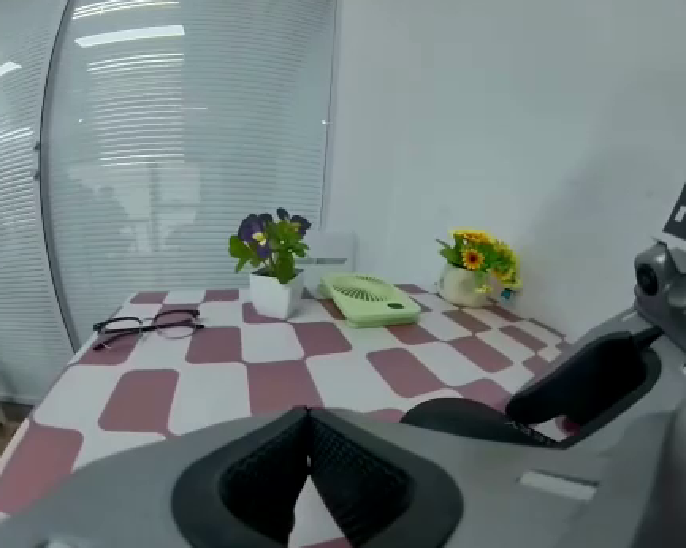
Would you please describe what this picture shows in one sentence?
A gripper faces a table with a checkered cloth, on which there are a pair of glasses, two pots of flowers and a light green device with a slotted grille, with a white wall and window blinds behind.

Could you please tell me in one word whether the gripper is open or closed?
Closed

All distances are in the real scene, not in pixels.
Determine the distance from the spot at pixel (154, 336) to the spot at pixel (327, 498).
about 27.8 centimeters

Distance between the potted plant at (273, 273) and the spot at pixel (476, 224) please
about 54.1 centimeters

Give the depth of the potted plant at (273, 273) relative to the camera.
about 30.4 centimeters

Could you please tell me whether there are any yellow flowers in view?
Yes, there are.

